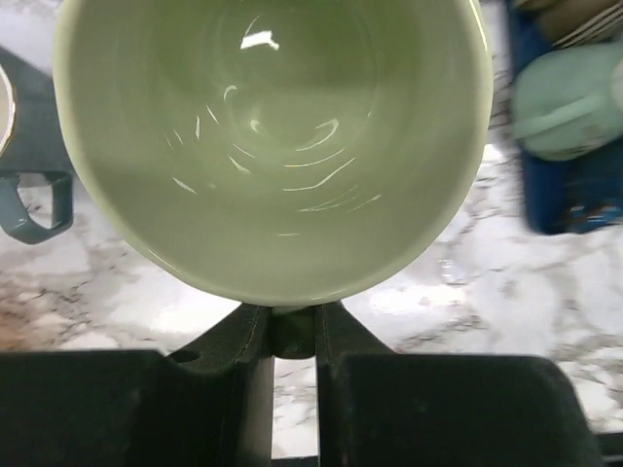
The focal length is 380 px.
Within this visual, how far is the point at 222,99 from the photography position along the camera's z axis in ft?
0.489

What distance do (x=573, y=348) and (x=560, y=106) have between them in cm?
21.4

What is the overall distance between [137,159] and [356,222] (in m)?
0.068

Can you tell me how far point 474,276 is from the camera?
0.323m

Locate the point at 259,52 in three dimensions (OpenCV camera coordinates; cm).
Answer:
(-2.1, -7.1, 14.5)

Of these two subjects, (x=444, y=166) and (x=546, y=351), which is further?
(x=546, y=351)

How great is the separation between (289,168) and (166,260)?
0.075 meters

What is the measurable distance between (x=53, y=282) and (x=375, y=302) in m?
0.261

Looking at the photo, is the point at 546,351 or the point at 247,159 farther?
the point at 546,351

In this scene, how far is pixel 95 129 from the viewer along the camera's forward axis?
94 mm

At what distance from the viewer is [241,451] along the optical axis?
70mm

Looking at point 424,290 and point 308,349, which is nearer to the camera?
point 308,349

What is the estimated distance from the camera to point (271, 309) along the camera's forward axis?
0.110 meters

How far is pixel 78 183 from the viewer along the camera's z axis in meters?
0.294

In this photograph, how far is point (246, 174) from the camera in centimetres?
14.8

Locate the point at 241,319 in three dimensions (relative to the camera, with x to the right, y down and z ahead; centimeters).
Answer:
(-1.9, 2.1, 10.0)

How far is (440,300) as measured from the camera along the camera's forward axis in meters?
0.323
